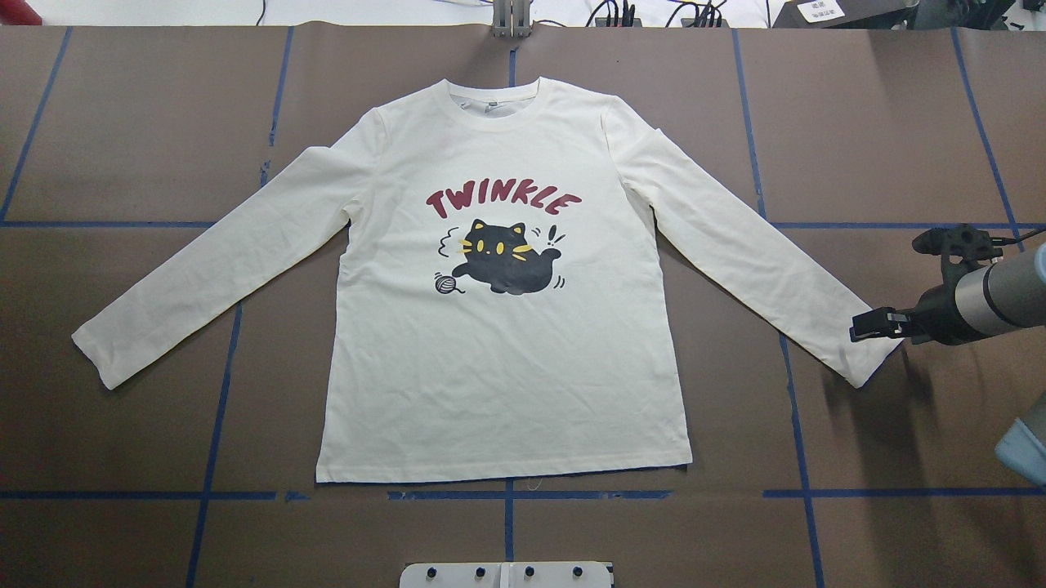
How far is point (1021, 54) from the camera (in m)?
1.03
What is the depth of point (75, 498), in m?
0.75
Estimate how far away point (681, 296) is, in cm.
86.0
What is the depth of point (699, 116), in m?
0.98
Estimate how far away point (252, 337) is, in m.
0.83
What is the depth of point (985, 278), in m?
0.61
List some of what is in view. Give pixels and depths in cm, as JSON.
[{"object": "red cylinder bottle", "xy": [12, 12], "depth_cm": 110.9}, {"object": "aluminium frame post", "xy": [511, 19], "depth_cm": 99.0}, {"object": "black power adapter brick", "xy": [877, 14], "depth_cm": 112.3}]
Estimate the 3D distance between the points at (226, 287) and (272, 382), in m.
0.17
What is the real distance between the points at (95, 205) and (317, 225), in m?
0.36
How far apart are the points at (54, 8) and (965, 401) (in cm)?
180.1
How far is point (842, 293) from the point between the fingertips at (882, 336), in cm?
8.4
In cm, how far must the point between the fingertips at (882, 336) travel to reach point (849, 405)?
10.9
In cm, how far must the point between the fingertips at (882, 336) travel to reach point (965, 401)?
15.6
